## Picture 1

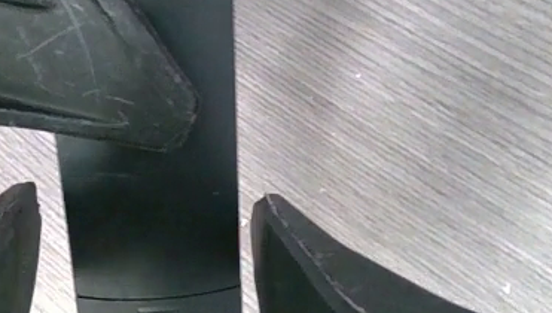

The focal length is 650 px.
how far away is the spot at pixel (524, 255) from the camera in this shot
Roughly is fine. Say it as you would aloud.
Twenty-six centimetres
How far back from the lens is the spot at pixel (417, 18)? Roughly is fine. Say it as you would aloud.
Twenty-seven centimetres
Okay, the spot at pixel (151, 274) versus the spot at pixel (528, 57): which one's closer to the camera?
The spot at pixel (151, 274)
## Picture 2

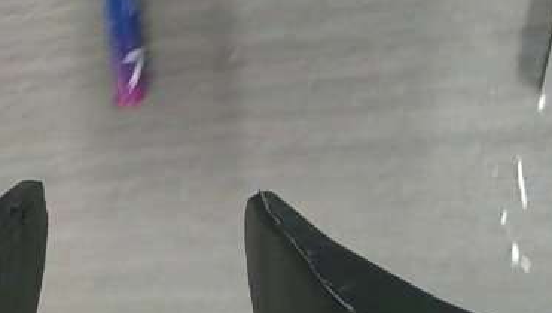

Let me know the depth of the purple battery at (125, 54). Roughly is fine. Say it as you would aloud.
Twenty centimetres
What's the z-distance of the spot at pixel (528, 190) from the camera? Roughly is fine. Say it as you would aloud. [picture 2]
Twenty-two centimetres
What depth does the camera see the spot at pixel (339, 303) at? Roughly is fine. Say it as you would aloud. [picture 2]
Nine centimetres
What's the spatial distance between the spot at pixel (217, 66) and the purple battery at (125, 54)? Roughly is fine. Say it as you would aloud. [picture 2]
Three centimetres
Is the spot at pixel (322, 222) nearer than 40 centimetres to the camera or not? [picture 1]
Yep
